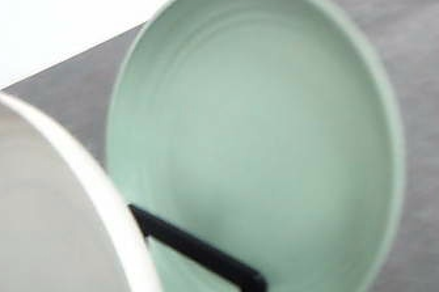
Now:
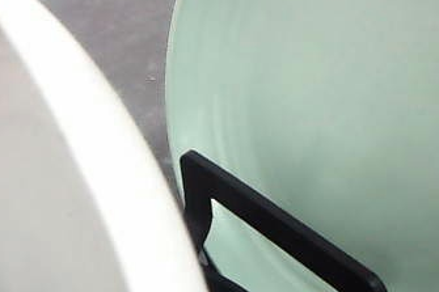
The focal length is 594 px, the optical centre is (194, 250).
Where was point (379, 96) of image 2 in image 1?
[253, 158]
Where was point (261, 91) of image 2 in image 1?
[176, 159]
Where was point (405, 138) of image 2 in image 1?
[272, 184]
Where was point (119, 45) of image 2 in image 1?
hidden
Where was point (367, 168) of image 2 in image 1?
[252, 206]
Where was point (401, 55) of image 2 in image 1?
[263, 131]
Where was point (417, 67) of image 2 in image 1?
[273, 138]
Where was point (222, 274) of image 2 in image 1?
hidden
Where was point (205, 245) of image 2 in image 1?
hidden
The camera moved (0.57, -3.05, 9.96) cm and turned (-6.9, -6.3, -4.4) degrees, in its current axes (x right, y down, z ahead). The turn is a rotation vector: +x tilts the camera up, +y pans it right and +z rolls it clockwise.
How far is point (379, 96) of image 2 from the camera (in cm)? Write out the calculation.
In image 1: (253, 158)
Lens distortion: small
Corrected for the turn = (253, 158) rotated by (6.9, 6.3, 4.4) degrees = (333, 88)
Shift in x = 333 − 379 = -46 px
Pixels from centre = 333 − 194 = 139 px
Depth = (focal length × move right − pixels from centre × move ahead) / shift = (594 × 0.57 − 139 × 9.96) / (-46) = (338.58 − 1384.44) / (-46) = -1045.86 / (-46) = 22.7 cm
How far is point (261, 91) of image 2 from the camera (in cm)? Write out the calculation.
In image 1: (176, 159)
Lens distortion: small
Corrected for the turn = (176, 159) rotated by (6.9, 6.3, 4.4) degrees = (252, 85)
Shift in x = 252 − 261 = -9 px, too small to triangulate
Depth ≈ 28.0 cm
